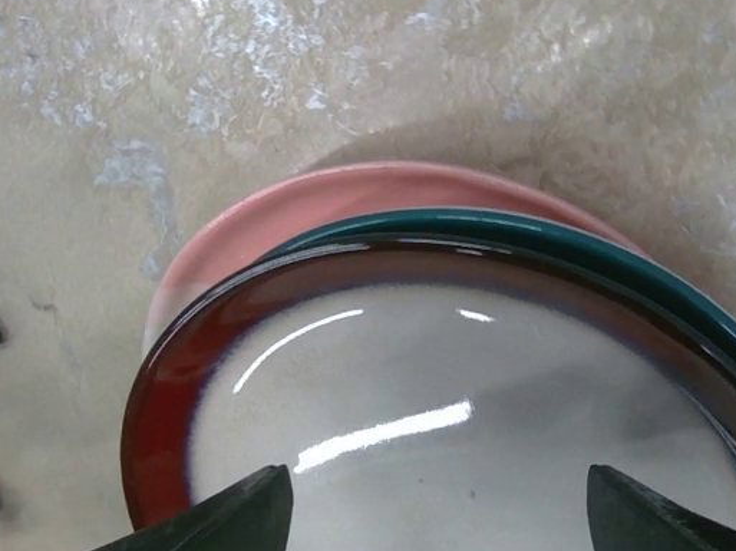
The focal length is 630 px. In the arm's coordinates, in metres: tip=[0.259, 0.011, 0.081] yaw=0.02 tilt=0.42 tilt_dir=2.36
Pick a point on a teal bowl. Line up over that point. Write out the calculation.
Teal bowl: at (631, 274)
Spot straight below the gripper: (464, 416)
Offset right in the picture ≈ 0.038 m
Offset up in the picture ≈ 0.045 m
Picture right, in the arm's axes = (cos(yaw), sin(yaw)) = (cos(0.02), sin(0.02)) = (1.000, 0.020)
Picture up, in the arm's axes = (-sin(yaw), cos(yaw)) = (-0.020, 1.000)
Move = offset right * picture right + offset up * picture up = 0.038 * (1.000, 0.020) + 0.045 * (-0.020, 1.000) = (0.037, 0.046) m
Goal = tip + move = (0.259, 0.011) + (0.037, 0.046) = (0.296, 0.057) m
Length of the move = sqrt(0.037^2 + 0.046^2) = 0.059 m
Lined up before moving (within 0.02 m)? 0.059 >= 0.02, so no
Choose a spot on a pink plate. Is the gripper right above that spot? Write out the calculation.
Pink plate: at (340, 192)
Spot straight below the gripper: (464, 416)
Offset right in the picture ≈ -0.042 m
Offset up in the picture ≈ 0.053 m
Picture right, in the arm's axes = (cos(yaw), sin(yaw)) = (cos(0.02), sin(0.02)) = (1.000, 0.020)
Picture up, in the arm's axes = (-sin(yaw), cos(yaw)) = (-0.020, 1.000)
Move = offset right * picture right + offset up * picture up = -0.042 * (1.000, 0.020) + 0.053 * (-0.020, 1.000) = (-0.043, 0.052) m
Goal = tip + move = (0.259, 0.011) + (-0.043, 0.052) = (0.216, 0.063) m
Length of the move = sqrt((-0.043)^2 + 0.052^2) = 0.067 m
Lined up (within 0.02 m)? 0.067 >= 0.02, so no
